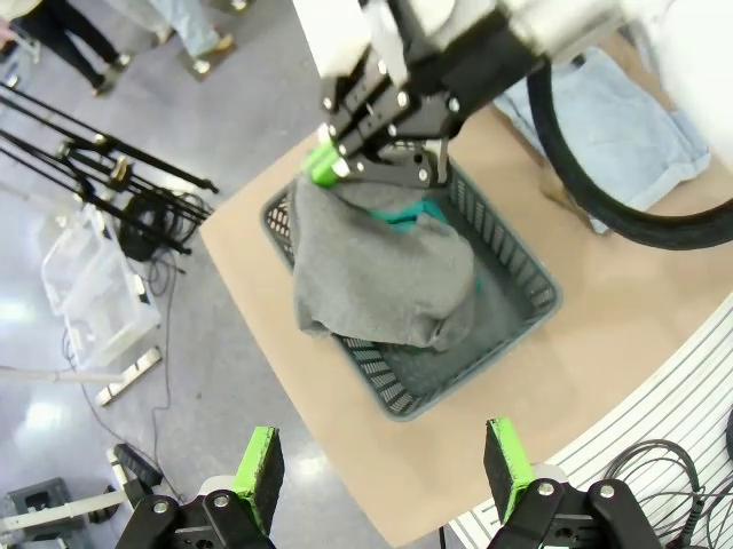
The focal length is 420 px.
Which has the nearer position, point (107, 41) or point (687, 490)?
point (687, 490)

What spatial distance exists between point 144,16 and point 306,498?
7.753 ft

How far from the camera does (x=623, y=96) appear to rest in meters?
0.476

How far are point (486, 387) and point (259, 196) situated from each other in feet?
1.410

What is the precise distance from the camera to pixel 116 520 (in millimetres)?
1495

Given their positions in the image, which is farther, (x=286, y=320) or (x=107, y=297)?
(x=107, y=297)

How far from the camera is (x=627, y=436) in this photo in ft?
1.524

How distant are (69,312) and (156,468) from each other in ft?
2.535

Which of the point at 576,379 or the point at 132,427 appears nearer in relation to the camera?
the point at 576,379

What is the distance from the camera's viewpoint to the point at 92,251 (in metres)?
1.517

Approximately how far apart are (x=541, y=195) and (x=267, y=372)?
1187 millimetres

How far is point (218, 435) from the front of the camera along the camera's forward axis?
147.6cm

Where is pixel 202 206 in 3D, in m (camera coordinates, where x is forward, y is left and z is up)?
(1.571, 0.648, 0.298)

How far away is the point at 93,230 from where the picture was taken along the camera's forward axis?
1483 mm

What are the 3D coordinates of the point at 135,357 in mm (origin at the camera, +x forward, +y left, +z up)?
(1594, 983, -332)

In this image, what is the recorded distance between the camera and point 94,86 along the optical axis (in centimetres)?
184.6

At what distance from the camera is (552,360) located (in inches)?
19.71

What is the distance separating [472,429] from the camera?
0.509 metres

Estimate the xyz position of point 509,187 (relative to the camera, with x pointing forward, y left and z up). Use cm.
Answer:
(54.4, -20.1, 13.0)

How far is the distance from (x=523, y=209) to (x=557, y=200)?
51 millimetres

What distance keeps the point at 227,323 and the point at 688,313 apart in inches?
56.84
